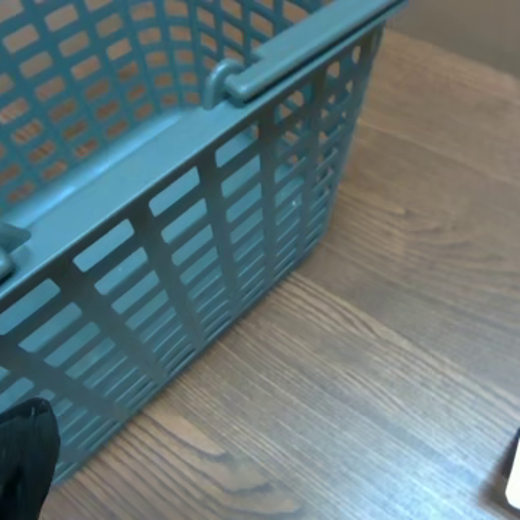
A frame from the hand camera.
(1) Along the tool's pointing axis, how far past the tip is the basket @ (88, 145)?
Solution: 38.4 centimeters
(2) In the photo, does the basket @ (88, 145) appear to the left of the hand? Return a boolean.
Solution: true
